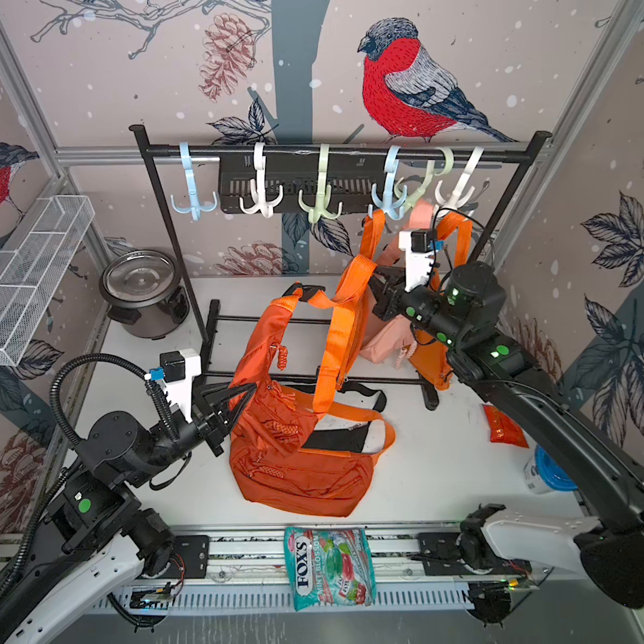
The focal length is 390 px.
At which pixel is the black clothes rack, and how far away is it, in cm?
(494, 146), 93.6 cm
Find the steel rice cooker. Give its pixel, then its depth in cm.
(144, 292), 98.4 cm
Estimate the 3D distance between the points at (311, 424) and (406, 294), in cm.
29.2
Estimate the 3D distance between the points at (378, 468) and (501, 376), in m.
0.452
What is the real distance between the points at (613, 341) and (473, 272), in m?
0.476
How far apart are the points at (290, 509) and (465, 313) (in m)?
0.525
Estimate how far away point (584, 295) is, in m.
0.835
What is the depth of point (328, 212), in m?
0.710
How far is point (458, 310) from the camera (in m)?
0.522
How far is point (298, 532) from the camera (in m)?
0.760
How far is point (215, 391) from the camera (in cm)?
54.8
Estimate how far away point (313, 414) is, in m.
0.710
